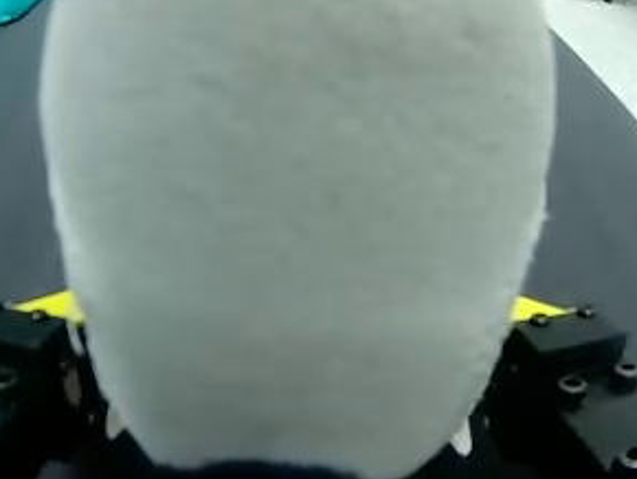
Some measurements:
1. For the surface at <624, 205> and the surface at <179, 60>, whose distance to the camera is larger?
the surface at <624, 205>
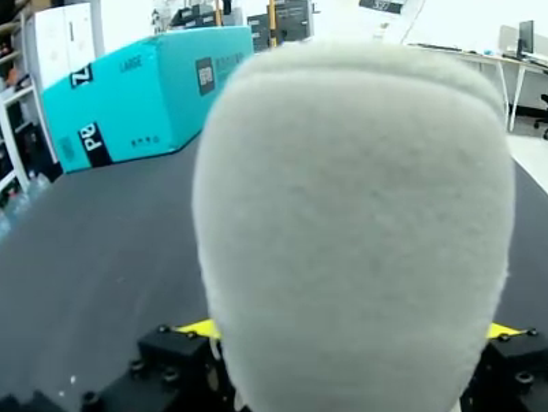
2. For the surface at <510, 10> and the surface at <379, 318>, whose distance to the camera is larger?
the surface at <510, 10>
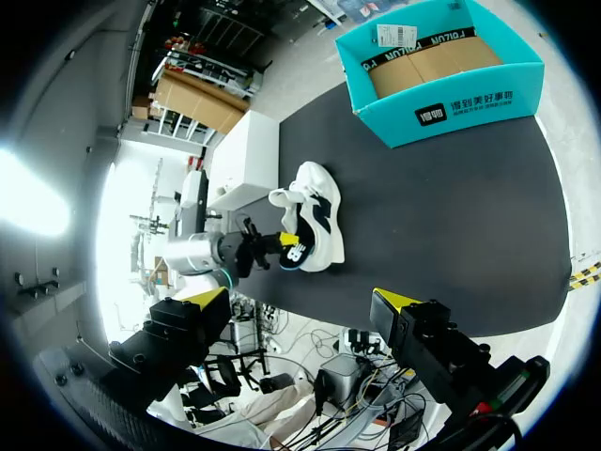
3. For the surface at <346, 356> and the surface at <336, 117>, whose distance to the camera is larger?
the surface at <346, 356>
